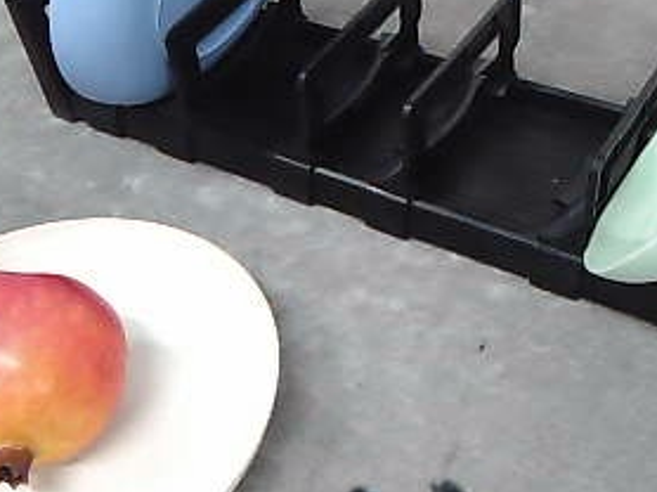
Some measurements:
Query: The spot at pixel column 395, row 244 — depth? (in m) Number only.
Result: 0.511
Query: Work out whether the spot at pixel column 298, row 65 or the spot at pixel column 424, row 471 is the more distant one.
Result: spot at pixel column 298, row 65
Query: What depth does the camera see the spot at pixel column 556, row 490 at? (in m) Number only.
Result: 0.407
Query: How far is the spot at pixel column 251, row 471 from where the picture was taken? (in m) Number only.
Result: 0.434
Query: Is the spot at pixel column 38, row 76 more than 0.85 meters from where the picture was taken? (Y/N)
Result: N
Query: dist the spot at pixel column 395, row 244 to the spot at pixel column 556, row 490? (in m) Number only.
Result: 0.151
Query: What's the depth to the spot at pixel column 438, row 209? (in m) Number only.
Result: 0.493
